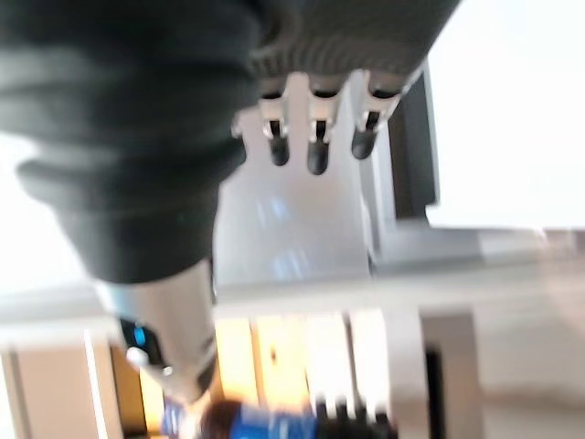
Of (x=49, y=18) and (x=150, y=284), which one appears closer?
(x=49, y=18)

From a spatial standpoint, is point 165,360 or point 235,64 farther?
point 165,360

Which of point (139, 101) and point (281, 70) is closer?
point (139, 101)

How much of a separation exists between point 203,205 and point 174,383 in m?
0.075

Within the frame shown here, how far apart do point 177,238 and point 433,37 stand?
0.077m

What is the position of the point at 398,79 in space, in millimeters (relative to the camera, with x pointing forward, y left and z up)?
(87, -36, 46)

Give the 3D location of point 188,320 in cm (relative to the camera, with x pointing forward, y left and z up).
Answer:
(8.3, 2.6, -2.5)

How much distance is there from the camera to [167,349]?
0.088 metres

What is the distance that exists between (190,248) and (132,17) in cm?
4.3

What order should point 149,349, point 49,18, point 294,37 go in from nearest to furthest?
point 49,18, point 294,37, point 149,349

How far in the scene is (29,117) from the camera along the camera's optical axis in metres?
0.046

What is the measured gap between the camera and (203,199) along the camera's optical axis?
0.061 m

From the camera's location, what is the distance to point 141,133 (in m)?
0.047

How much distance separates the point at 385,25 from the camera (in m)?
0.063

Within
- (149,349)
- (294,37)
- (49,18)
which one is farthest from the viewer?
(149,349)

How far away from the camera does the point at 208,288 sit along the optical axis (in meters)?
0.082

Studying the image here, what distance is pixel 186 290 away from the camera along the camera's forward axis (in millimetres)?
74

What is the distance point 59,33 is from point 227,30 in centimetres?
2.3

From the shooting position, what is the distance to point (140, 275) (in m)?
0.065

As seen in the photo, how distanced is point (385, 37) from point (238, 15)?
0.126ft

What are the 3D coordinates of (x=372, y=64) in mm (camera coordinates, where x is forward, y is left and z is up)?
(78, -25, 45)

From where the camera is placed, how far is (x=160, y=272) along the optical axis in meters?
0.066
